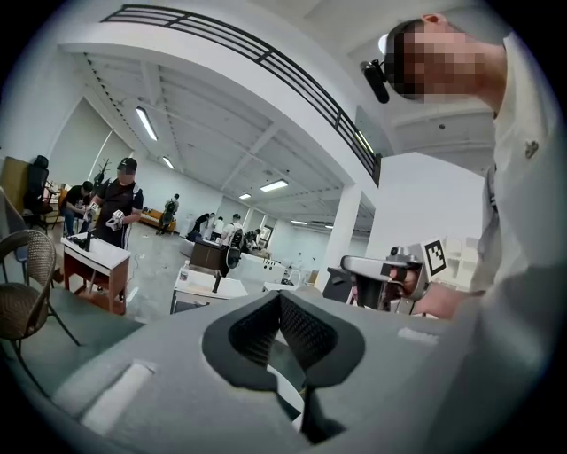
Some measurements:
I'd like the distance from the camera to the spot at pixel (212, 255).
3.112 metres.
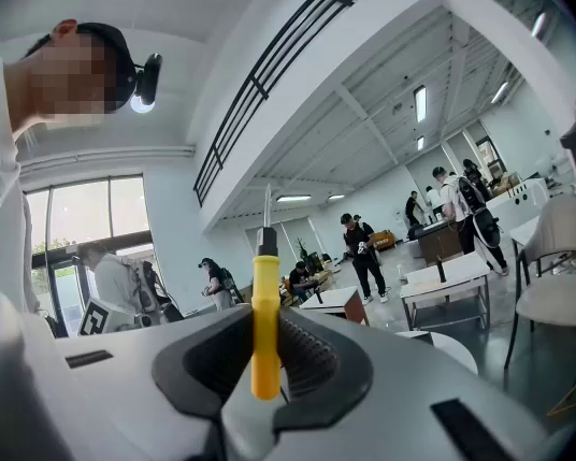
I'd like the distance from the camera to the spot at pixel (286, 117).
1.550 metres.
